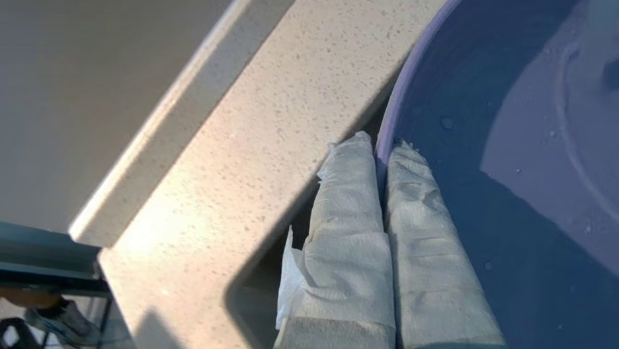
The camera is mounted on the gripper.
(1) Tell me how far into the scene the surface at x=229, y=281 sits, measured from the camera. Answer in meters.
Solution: 0.364 m.
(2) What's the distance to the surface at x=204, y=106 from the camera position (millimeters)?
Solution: 424 mm.
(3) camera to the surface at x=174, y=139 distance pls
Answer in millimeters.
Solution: 429 mm.
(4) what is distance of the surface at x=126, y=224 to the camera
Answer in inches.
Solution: 17.6 in.
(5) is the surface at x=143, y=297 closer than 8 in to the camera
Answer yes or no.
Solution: No.
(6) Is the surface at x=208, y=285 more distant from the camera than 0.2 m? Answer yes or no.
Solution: Yes.
